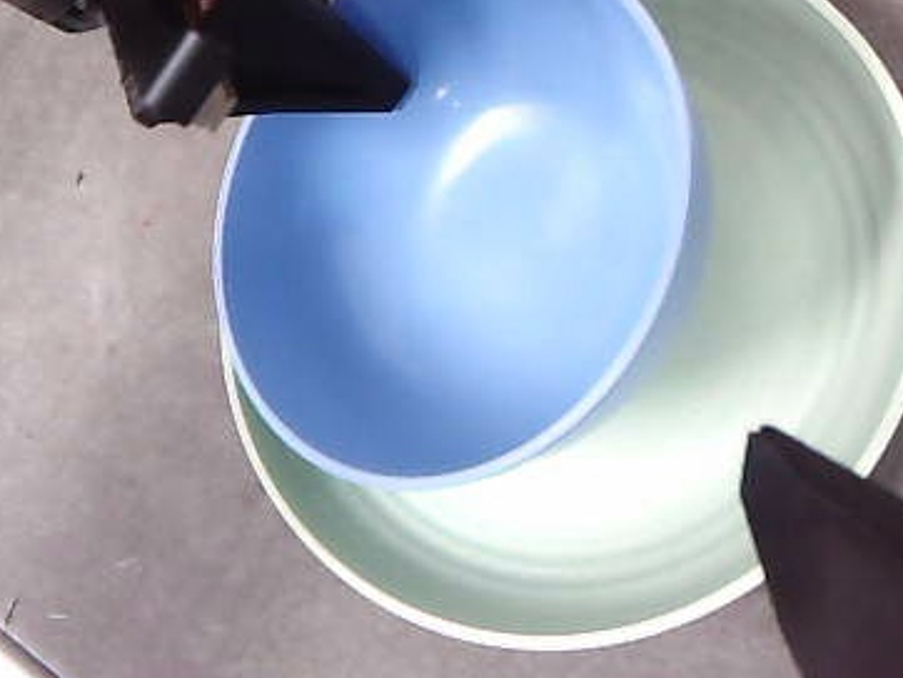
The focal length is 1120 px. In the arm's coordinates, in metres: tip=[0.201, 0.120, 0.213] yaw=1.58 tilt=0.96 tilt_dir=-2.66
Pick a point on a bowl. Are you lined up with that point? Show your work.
Bowl: pixel (457, 215)
Spot straight below the gripper: (775, 622)
Gap right in the picture ≈ -0.066 m
Gap up in the picture ≈ 0.113 m
Picture right, in the arm's axes = (cos(yaw), sin(yaw)) = (cos(1.58), sin(1.58)) = (-0.009, 1.000)
Picture up, in the arm's axes = (-sin(yaw), cos(yaw)) = (-1.000, -0.009)
Move = gap right * picture right + gap up * picture up = -0.066 * (-0.009, 1.000) + 0.113 * (-1.000, -0.009) = (-0.112, -0.067) m
New position = tip + move = (0.201, 0.120) + (-0.112, -0.067) = (0.089, 0.053) m
Distance to move = sqrt((-0.112)^2 + (-0.067)^2) = 0.131 m
Lined up (within 0.02 m)? 0.131 >= 0.02, so no
